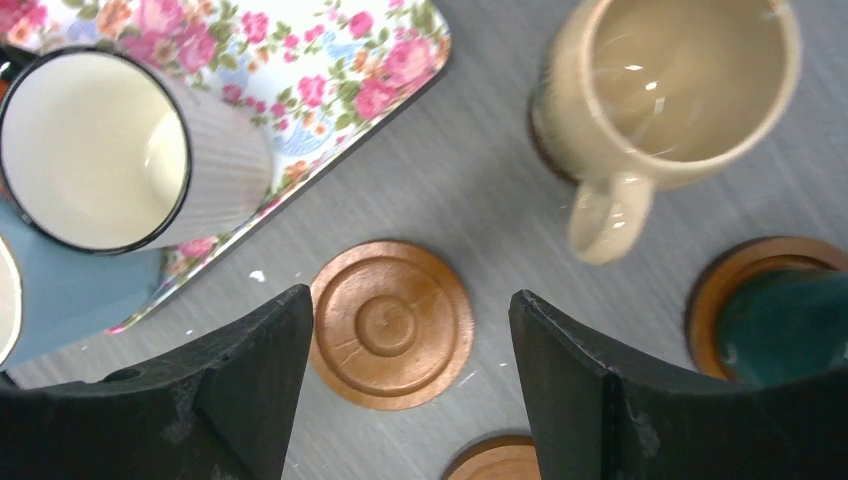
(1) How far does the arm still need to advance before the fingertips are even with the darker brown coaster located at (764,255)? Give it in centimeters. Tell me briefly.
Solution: 7.6 cm forward.
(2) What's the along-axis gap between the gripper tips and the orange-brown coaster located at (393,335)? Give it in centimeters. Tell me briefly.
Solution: 5.2 cm more.
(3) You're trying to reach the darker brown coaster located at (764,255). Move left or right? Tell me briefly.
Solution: Right!
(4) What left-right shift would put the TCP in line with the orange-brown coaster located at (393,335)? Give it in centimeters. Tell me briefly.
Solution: My estimate is 1.3 cm to the left.
